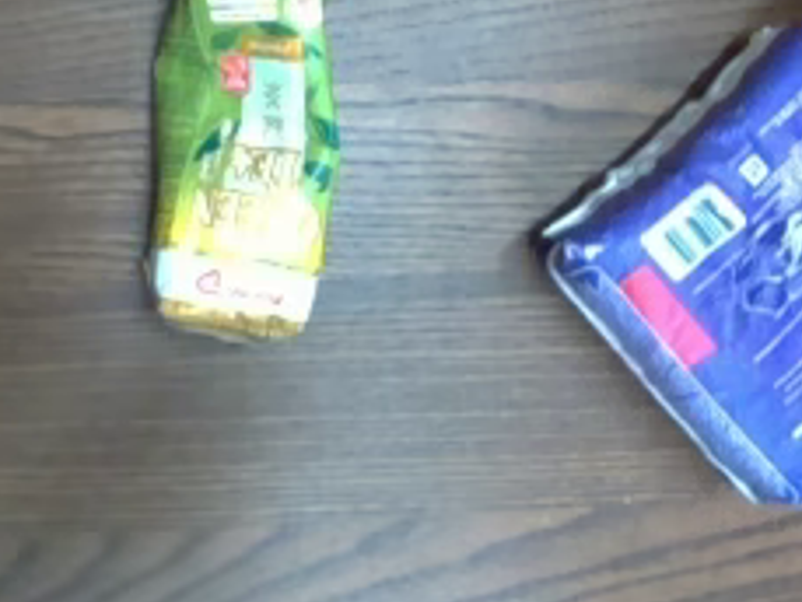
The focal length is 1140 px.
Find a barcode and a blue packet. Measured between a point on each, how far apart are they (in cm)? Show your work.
Barcode: pixel (705, 222), depth ~ 38.0 cm
Blue packet: pixel (796, 334), depth ~ 38.0 cm
Difference across the image ~ 4.9 cm
Depth difference = 38.0 - 38.0 = 0.0 cm
Distance = sqrt(difference across the image**2 + depth difference**2) = sqrt(4.9**2 + 0.0**2) = 4.9 cm
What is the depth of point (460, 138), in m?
0.439
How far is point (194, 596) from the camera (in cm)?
42.8
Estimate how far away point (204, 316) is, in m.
0.396
